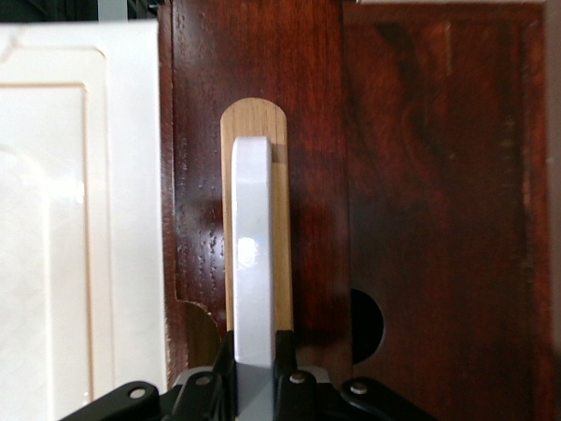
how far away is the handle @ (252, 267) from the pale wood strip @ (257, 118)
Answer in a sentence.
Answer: It's about 6.7cm.
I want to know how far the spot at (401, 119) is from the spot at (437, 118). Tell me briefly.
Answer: Roughly 1.8cm in a straight line.
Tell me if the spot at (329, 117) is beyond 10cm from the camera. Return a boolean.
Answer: true
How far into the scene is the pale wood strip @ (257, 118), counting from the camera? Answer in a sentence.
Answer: The depth is 16.1cm.
